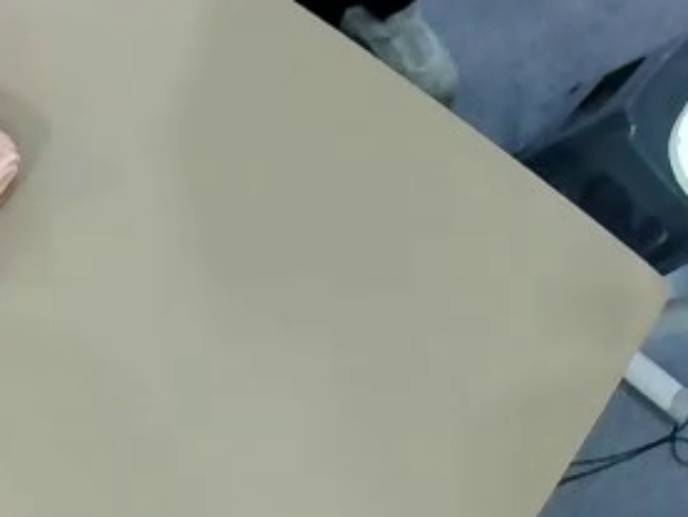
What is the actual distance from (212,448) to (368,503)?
0.415 ft

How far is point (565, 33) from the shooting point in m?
1.80

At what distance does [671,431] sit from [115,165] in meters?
1.38

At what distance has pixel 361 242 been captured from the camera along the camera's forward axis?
698 millimetres

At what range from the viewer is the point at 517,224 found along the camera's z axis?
72.3cm

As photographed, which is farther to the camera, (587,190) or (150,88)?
(587,190)

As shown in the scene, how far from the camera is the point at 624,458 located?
5.497ft

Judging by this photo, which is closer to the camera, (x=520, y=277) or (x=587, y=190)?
(x=520, y=277)

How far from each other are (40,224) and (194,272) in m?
0.12

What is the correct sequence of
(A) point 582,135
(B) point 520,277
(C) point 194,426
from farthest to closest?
(A) point 582,135 > (B) point 520,277 > (C) point 194,426

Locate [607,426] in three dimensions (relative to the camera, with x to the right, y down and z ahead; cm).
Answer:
(51.7, 32.0, 168.5)

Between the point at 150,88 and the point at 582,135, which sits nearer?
the point at 150,88

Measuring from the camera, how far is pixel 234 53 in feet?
2.32

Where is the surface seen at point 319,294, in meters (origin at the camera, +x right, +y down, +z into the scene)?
(-0.019, 0.027, 0.686)

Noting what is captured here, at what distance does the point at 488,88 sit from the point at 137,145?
119.4cm

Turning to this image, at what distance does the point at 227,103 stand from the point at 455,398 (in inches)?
11.51

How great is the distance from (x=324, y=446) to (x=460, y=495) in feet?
0.38

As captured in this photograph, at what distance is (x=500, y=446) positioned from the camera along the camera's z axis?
0.69 meters

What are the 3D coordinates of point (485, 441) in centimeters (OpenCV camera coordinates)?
(11.2, 14.2, 68.9)

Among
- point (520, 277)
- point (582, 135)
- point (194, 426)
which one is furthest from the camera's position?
point (582, 135)

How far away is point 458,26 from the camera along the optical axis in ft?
5.80

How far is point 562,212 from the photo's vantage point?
733 millimetres

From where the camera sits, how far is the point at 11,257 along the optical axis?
0.65m
